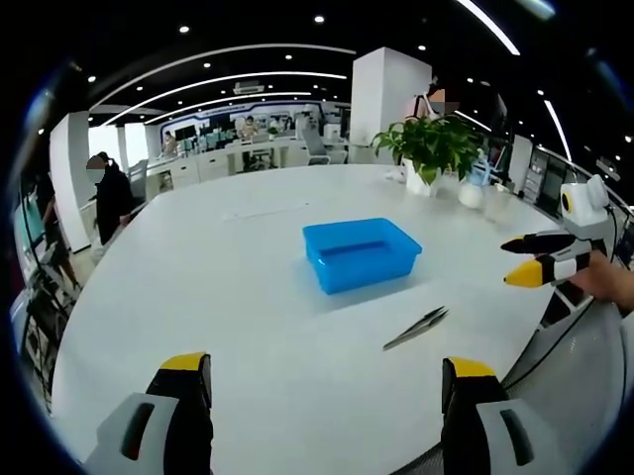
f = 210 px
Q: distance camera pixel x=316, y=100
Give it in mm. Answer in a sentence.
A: The z-distance from the camera to pixel x=316, y=100 is 3889 millimetres.
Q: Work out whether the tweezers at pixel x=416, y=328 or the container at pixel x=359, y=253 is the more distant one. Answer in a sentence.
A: Comparing the tweezers at pixel x=416, y=328 with the container at pixel x=359, y=253, the object at greater depth is the container.
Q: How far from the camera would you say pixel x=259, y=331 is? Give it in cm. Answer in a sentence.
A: The distance between the lens and pixel x=259, y=331 is 24.4 centimetres.
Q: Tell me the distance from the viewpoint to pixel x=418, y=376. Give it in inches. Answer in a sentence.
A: The distance from the camera to pixel x=418, y=376 is 7.6 inches.
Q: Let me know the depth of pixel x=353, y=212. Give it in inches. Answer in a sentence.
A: Pixel x=353, y=212 sits 21.5 inches from the camera.
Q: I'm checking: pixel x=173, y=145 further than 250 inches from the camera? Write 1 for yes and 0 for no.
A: 0
